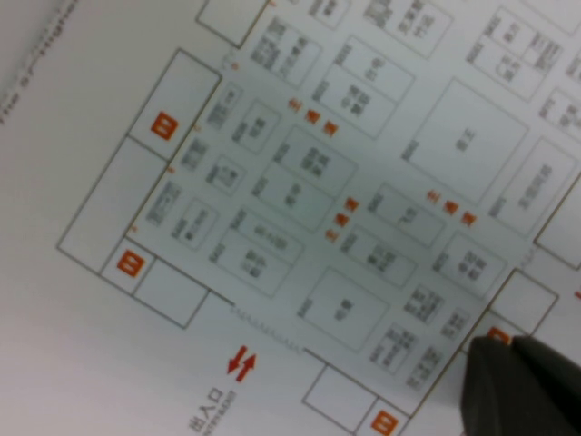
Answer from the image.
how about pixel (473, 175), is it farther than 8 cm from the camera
Yes

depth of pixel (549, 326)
12.0 cm

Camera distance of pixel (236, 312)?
12.3 cm

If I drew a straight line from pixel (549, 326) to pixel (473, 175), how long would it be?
3.6 cm

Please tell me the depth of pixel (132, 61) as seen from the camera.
12.4 cm

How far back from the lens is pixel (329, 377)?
12.3 cm

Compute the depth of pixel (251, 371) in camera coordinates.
12.4 cm

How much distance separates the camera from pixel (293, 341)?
12.3 cm

